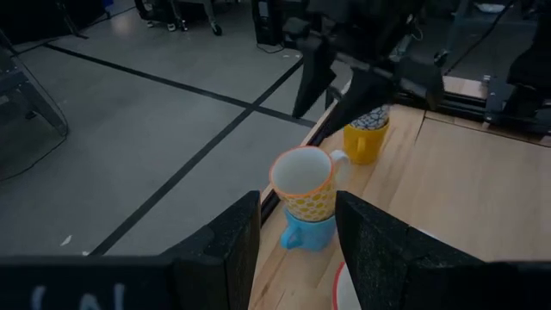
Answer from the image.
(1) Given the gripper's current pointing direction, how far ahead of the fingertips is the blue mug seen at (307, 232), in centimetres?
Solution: Something like 25.9cm.
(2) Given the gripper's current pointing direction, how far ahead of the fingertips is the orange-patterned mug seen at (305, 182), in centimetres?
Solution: Something like 23.2cm.
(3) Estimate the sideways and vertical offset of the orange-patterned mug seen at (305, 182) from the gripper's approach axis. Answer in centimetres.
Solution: The gripper should go 2.5cm right and 9.9cm down.
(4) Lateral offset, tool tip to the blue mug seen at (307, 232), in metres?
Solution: Best guess: 0.034m right.
